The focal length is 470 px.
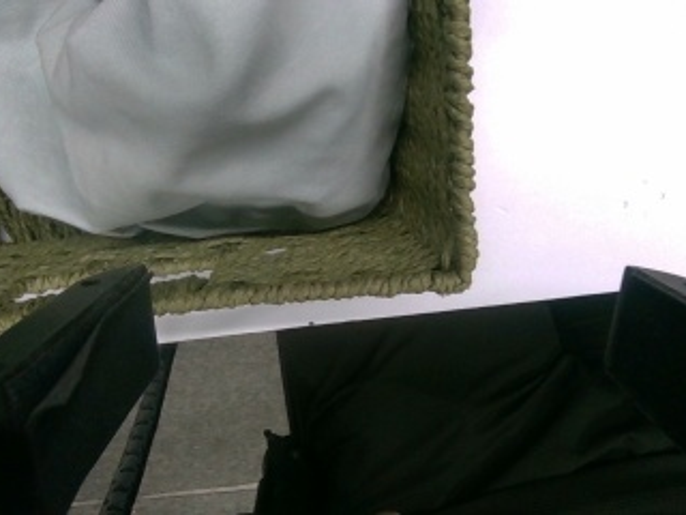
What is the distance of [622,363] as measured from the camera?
90 mm

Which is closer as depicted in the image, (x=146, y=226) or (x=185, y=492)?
(x=146, y=226)

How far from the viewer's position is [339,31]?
0.133 meters

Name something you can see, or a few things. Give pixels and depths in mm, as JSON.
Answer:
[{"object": "pale cloth", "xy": [181, 106], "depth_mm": 116}, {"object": "basket", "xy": [311, 275], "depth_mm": 162}, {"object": "dark sleeve", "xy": [440, 419], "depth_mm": 327}]

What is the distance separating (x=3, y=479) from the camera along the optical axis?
0.057 meters

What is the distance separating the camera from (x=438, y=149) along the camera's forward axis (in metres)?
0.154

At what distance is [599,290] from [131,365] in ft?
0.935

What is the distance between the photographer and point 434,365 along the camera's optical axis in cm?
32.9

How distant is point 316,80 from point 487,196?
162mm

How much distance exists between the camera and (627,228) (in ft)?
0.912

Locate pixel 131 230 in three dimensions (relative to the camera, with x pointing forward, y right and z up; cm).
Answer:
(19.9, -9.1, 1.2)

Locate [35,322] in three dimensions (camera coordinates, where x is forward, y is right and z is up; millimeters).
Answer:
(67, -45, -10)

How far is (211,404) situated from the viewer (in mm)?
1031

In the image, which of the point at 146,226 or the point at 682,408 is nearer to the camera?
the point at 682,408

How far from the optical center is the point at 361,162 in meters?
0.168

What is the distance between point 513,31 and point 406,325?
0.190 m

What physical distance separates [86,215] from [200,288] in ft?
0.214

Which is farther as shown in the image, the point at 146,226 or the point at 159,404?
the point at 159,404
